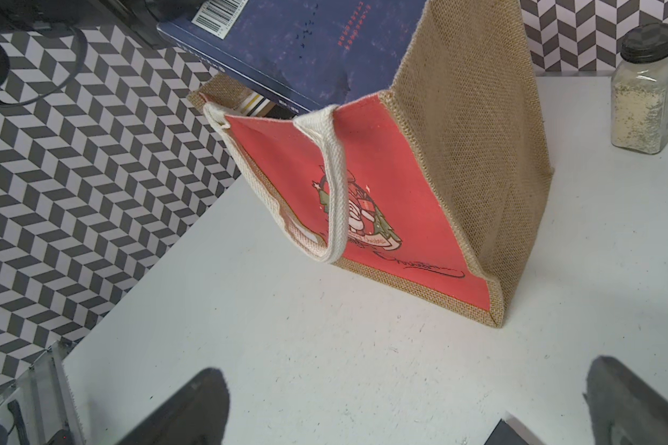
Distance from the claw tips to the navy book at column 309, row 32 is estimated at 10 inches.
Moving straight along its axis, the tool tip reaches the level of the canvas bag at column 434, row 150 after 6 inches.
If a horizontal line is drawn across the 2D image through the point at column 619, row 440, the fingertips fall above it.
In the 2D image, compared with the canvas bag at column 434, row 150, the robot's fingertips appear lower.
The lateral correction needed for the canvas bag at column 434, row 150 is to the right.
